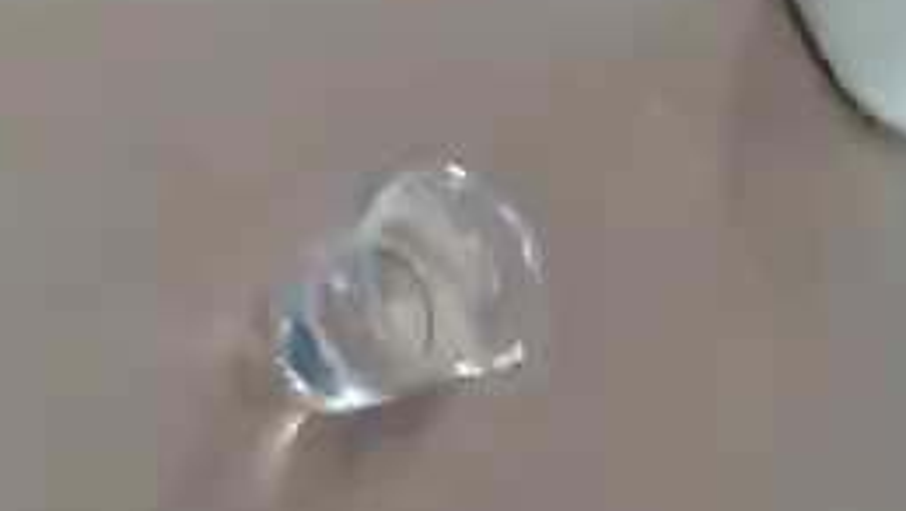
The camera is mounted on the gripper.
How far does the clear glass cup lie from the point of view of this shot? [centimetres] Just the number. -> 44.8
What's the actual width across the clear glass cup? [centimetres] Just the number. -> 6.4
